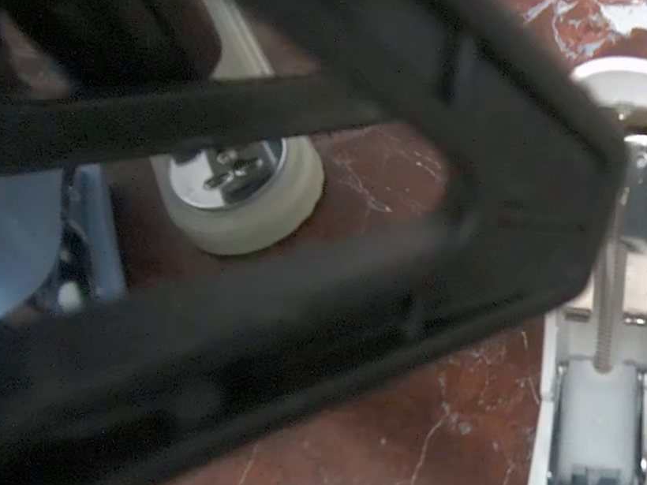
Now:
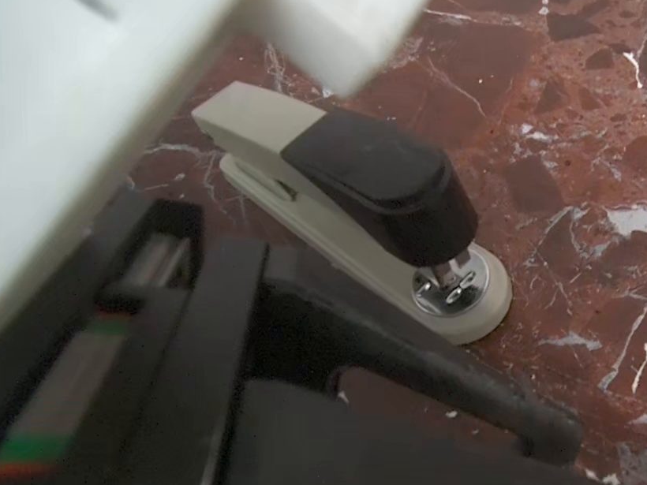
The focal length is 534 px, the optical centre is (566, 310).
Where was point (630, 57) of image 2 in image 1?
out of view
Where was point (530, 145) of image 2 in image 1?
out of view
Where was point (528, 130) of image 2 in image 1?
out of view
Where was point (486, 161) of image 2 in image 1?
out of view
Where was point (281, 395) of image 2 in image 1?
moved
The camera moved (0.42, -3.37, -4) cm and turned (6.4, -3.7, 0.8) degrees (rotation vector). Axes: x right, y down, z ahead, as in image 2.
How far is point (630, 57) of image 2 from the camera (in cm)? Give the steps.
Match in image 1: out of view, so can't triangulate
Depth by eye: about 26.7 cm
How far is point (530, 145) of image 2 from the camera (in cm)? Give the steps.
Match in image 1: out of view, so can't triangulate
Depth by eye: about 24.0 cm
